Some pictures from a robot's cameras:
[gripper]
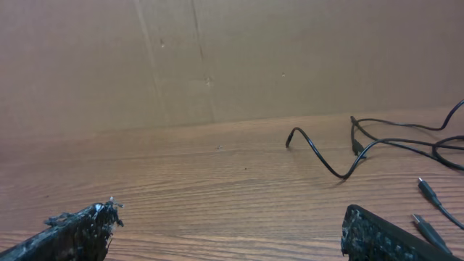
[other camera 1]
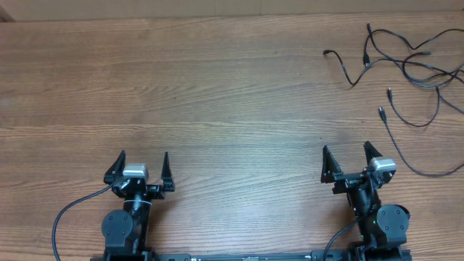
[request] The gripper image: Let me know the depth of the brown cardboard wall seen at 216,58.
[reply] Measured from the camera, the brown cardboard wall seen at 216,58 is 58.7 centimeters away.
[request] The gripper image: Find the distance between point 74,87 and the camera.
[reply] The z-distance from the camera to point 74,87 is 68.5 centimeters.
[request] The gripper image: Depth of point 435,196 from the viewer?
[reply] As far as I can tell, point 435,196 is 30.7 centimeters from the camera.
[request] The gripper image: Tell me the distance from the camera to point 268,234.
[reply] Point 268,234 has a depth from the camera of 30.2 centimeters.
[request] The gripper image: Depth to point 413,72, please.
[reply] The camera is separated from point 413,72 by 52.9 centimeters.
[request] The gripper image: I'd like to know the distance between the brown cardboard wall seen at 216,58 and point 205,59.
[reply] The distance separating the brown cardboard wall seen at 216,58 and point 205,59 is roughly 2.8 centimeters.
